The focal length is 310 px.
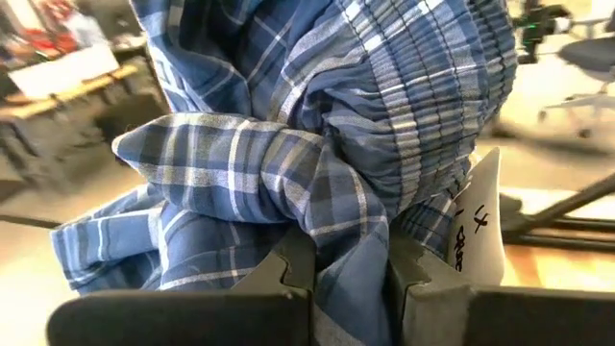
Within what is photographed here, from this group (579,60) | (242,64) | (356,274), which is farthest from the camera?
(579,60)

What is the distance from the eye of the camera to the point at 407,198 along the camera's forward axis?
9.7 centimetres

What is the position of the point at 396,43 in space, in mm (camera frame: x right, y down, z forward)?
(24, -36, 85)

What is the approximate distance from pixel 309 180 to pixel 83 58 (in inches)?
165.65

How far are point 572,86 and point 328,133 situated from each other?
12.800 ft

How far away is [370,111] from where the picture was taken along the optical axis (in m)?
0.088

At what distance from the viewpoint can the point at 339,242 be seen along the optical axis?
80 millimetres

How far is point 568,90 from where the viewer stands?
294.8cm

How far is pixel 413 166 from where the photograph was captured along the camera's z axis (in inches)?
3.64

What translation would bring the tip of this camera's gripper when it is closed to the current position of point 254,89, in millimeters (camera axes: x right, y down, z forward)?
(-31, -51, 6)

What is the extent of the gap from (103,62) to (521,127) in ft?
14.301

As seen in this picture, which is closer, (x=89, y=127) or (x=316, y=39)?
(x=316, y=39)

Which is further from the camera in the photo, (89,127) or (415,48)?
(89,127)

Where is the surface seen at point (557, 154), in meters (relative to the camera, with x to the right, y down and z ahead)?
(1.937, -0.168, 2.402)

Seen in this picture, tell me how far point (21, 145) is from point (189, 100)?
13.430 ft

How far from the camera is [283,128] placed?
10.0 cm

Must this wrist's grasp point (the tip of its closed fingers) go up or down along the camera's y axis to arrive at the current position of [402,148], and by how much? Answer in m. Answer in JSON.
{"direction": "up", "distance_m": 0.027}

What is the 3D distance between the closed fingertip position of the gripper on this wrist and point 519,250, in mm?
647

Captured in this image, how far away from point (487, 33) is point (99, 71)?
13.912 feet

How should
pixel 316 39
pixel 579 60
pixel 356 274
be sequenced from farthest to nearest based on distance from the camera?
pixel 579 60 > pixel 316 39 > pixel 356 274

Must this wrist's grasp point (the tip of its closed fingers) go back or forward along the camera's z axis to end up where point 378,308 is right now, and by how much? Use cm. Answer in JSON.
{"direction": "back", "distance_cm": 3.7}

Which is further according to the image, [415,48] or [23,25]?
[23,25]

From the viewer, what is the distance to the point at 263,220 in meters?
0.098

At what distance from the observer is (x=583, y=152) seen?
2.367m

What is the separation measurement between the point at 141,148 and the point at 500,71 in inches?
4.51

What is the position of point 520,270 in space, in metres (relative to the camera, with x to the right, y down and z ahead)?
(0.388, 0.174, 0.567)

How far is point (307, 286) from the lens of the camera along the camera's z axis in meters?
0.060
